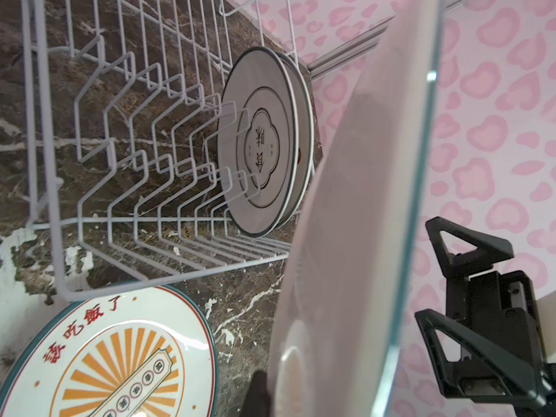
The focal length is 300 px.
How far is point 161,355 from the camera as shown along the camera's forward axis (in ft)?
1.000

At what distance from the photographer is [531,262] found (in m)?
0.602

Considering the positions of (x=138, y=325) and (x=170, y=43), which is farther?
(x=170, y=43)

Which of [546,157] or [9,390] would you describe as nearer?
[9,390]

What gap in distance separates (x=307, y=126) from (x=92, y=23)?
25.4cm

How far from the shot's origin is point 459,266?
0.302 metres

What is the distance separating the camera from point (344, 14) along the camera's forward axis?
68.4 centimetres

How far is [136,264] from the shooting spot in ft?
1.017

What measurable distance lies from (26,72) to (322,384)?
0.987ft

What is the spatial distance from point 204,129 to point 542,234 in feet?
2.225

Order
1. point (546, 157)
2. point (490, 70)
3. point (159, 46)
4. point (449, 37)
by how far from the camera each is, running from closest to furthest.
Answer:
point (159, 46)
point (546, 157)
point (490, 70)
point (449, 37)

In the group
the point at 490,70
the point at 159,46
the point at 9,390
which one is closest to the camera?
the point at 9,390

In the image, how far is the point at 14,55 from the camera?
260 mm

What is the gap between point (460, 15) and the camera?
2.201 ft

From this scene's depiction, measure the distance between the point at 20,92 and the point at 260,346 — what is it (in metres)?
0.393

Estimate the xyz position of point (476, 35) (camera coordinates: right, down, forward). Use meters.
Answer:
(0.433, -0.350, 0.655)

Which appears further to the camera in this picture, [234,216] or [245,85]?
[234,216]

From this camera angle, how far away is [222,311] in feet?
1.292

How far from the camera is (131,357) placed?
27.9cm

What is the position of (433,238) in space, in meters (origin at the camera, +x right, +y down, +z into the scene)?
(0.154, 0.029, 0.291)

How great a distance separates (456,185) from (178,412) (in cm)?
67.8

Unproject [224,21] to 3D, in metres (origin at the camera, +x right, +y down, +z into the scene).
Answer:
(-0.092, -0.301, 0.522)

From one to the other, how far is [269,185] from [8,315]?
252 millimetres
